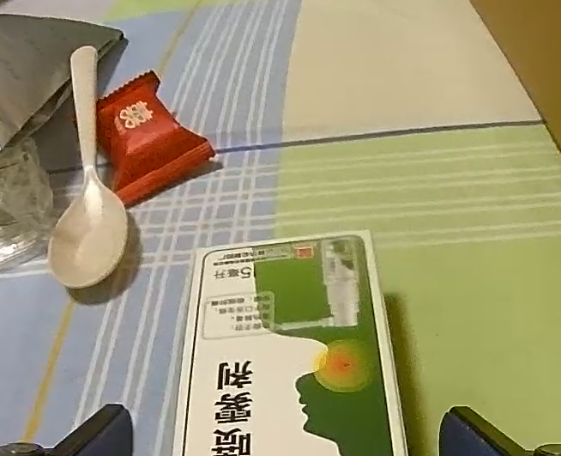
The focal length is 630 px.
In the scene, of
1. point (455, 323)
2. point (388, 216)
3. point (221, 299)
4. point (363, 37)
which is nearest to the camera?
point (221, 299)

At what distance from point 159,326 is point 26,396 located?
0.176ft

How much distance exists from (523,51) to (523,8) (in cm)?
2.2

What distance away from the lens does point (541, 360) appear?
0.621 ft

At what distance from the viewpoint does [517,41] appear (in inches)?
11.98

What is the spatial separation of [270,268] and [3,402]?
0.349ft

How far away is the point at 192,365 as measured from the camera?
16.8cm

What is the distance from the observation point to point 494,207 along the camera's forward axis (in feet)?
0.806

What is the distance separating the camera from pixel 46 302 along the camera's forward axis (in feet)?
0.784

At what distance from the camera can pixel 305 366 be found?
0.531ft

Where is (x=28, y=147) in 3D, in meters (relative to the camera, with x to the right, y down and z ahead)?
(-0.113, -0.037, 0.272)

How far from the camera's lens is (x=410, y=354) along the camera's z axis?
0.199m

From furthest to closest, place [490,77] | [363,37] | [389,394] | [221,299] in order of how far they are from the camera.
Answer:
[363,37] → [490,77] → [221,299] → [389,394]

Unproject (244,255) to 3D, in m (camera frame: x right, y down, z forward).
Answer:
(-0.011, 0.008, 0.198)

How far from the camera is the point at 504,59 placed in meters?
0.334

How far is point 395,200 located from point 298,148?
5.9 cm

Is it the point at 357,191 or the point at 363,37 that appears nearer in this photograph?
the point at 357,191

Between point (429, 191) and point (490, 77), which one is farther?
point (490, 77)

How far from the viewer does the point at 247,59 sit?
365mm

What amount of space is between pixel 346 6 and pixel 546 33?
179mm

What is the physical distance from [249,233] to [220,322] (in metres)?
0.079

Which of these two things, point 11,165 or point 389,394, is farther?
point 11,165

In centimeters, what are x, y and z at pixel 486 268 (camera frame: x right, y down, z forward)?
(7.4, 1.4, 22.2)
